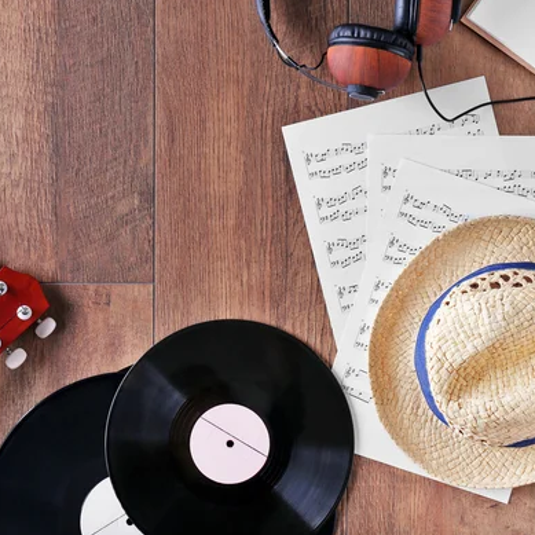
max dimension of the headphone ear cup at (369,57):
0.08 metres
